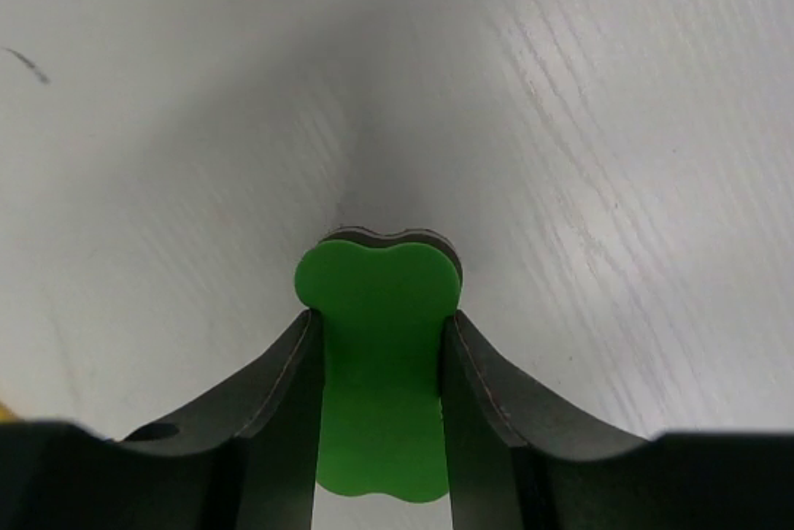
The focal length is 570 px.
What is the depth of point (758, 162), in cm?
15.4
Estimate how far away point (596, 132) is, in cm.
15.5
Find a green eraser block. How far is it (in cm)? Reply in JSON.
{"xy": [383, 300], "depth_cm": 14.8}
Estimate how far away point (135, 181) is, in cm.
17.2
